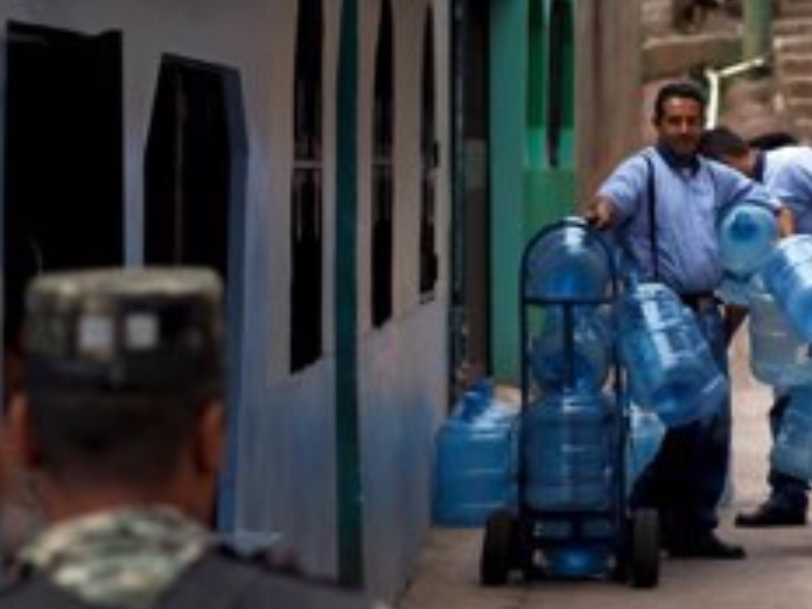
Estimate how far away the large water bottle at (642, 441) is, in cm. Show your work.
Edges: (638, 406), (634, 485)
True size ~ 30.8 cm
Size in pixels = sqrt((638 - 634)**2 + (485 - 406)**2) = 79 px
Focal length ~ 4010 px
Depth = focal length * true size / size in pixels = 4010 * 30.8 / 79 = 1563.4 cm
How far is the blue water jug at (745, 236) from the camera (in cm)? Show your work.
Edges: (749, 201), (749, 277)
True size ~ 29.3 cm
Size in pixels = 277 - 201 = 76 px
Depth = focal length * true size / size in pixels = 4010 * 29.3 / 76 = 1546.0 cm
